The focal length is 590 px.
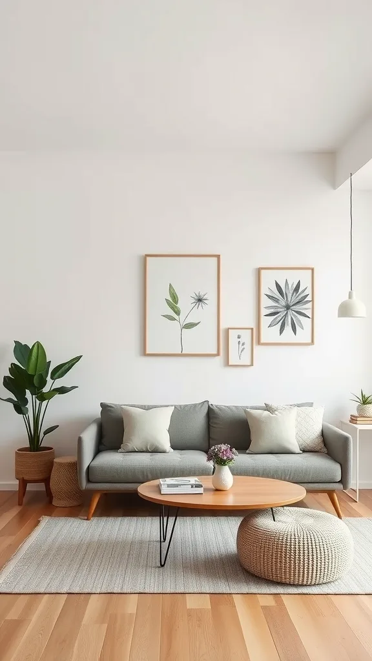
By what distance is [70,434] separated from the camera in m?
5.35

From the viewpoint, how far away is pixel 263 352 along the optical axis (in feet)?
17.8

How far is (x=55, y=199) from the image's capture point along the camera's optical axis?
5.39 metres

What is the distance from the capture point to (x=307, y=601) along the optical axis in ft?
9.80

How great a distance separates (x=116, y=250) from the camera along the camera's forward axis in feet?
17.7

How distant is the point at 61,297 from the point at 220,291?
1456mm

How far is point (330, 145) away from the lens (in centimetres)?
526

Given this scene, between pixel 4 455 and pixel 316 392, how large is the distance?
2.91 metres

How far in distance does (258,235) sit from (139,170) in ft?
4.11

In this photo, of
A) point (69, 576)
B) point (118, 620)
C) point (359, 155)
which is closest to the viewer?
point (118, 620)

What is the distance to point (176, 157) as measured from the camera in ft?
17.9

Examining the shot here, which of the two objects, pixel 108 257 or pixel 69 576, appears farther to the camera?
pixel 108 257

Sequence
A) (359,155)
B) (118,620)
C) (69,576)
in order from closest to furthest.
(118,620), (69,576), (359,155)

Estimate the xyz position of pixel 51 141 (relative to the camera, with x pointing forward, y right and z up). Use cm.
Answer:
(520, -119, 167)

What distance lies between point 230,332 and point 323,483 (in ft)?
5.35

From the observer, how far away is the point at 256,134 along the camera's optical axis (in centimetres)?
497

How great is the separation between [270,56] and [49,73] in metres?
1.43

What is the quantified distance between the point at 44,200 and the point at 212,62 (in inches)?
90.4

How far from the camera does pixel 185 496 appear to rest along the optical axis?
3.54 m

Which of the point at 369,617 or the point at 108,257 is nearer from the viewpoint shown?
the point at 369,617

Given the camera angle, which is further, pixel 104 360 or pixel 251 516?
pixel 104 360

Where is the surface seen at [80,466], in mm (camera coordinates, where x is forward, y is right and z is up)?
(4305, -774, -996)

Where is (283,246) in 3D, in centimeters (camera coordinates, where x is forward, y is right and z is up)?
(544, 90, 77)
